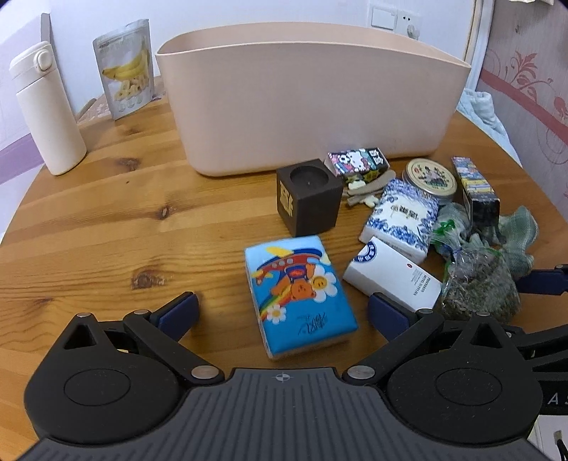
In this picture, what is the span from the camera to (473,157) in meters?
0.277

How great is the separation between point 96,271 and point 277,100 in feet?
0.627

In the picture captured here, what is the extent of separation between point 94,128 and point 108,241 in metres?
0.287

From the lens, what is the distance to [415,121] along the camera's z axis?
230mm

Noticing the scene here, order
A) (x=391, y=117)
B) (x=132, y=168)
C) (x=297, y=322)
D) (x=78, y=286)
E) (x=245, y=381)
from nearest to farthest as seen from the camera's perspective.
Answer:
(x=245, y=381), (x=297, y=322), (x=78, y=286), (x=391, y=117), (x=132, y=168)

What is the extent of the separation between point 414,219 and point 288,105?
12.8 cm

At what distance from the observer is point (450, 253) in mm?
162

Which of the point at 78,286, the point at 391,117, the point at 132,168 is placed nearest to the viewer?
the point at 78,286

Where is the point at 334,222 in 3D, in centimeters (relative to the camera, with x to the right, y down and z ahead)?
(3.8, -0.7, 19.1)

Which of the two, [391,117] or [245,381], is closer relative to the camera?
[245,381]

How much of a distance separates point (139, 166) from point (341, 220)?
0.705 ft

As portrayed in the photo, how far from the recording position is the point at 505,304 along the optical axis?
12.0 cm

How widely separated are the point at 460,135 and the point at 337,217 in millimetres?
287

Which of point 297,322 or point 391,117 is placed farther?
point 391,117

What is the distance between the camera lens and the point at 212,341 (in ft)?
0.458

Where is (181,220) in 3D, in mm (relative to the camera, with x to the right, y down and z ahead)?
(-80, -9, 199)

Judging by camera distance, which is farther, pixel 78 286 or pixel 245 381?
pixel 78 286

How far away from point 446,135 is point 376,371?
0.371 meters

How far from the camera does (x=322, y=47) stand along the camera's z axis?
5.95 inches

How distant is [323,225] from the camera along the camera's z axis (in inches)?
7.36

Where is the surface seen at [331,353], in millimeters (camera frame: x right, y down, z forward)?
(27, 68, 135)

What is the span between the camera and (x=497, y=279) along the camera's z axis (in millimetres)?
128

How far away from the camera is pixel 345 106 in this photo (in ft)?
0.657
